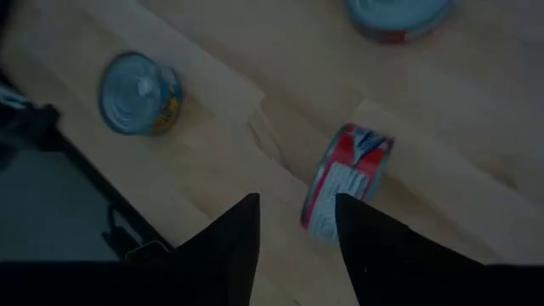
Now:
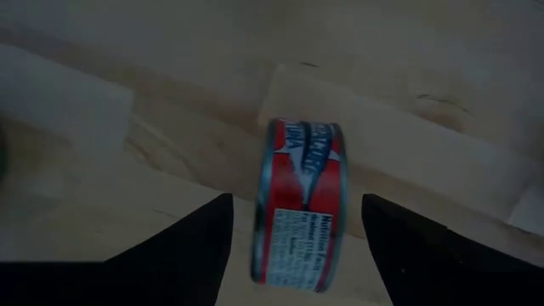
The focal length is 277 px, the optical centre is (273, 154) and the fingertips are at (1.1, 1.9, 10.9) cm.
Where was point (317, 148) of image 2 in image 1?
[372, 140]
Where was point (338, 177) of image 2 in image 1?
[380, 158]
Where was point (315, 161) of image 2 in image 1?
[368, 145]
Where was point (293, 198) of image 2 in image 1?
[347, 158]
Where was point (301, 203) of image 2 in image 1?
[351, 163]
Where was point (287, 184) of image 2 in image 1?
[346, 150]
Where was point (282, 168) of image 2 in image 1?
[346, 141]
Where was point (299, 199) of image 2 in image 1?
[351, 160]
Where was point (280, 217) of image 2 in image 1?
[335, 167]
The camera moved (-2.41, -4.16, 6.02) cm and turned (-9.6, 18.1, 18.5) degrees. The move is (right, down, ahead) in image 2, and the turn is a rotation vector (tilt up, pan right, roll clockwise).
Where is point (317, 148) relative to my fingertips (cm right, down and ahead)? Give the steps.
Match in image 1: (372, 140)
Lens distortion: small
Corrected for the turn = (372, 140) rotated by (9.6, -18.1, -18.5) degrees = (267, 79)
Disparity in y = 79 - 148 = -69 px
Pixels from centre = 79 - 154 = -75 px
Depth = (focal length · move down - pixels from centre · move ahead) / disparity = (277 · (-4.16) - (-75) · 6.02) / (-69) = (-1152.32 - (-451.5)) / (-69) = -700.82 / (-69) = 10.2 cm
Right of the camera = (x - centre x) · depth / focal length = (317 - 273) · 10.2 / 277 = 1.6 cm
Down from the camera = (y - centre y) · depth / focal length = (148 - 154) · 10.2 / 277 = -0.2 cm
Offset = (right, down, depth) - fingertips = (1.6, -0.2, 10.2) - (1.1, 1.9, 10.9) = (0.5, -2.1, -0.7) cm
Between the fingers? no
